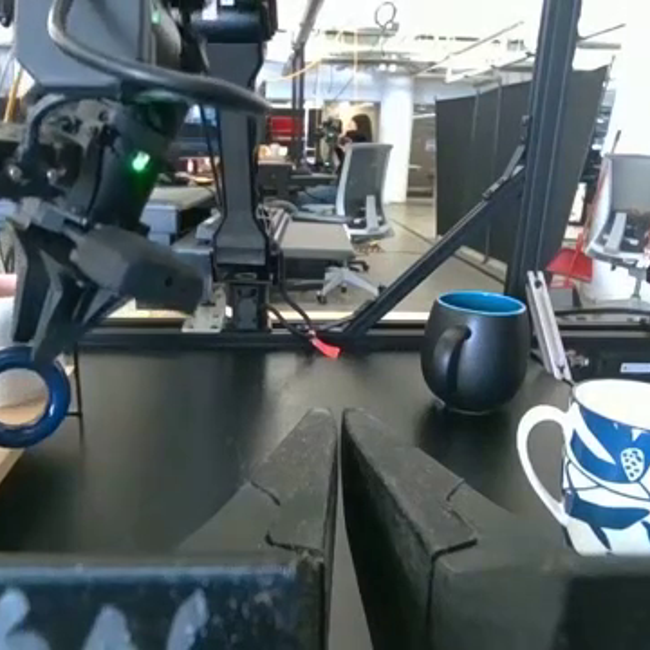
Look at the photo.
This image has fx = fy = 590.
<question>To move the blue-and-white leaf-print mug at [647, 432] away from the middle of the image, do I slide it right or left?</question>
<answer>Right</answer>
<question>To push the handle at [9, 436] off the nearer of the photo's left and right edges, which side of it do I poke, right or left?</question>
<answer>Right</answer>
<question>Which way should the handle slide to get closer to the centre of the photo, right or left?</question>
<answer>Right</answer>
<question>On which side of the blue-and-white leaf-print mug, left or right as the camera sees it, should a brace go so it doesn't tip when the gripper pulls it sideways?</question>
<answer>Left</answer>
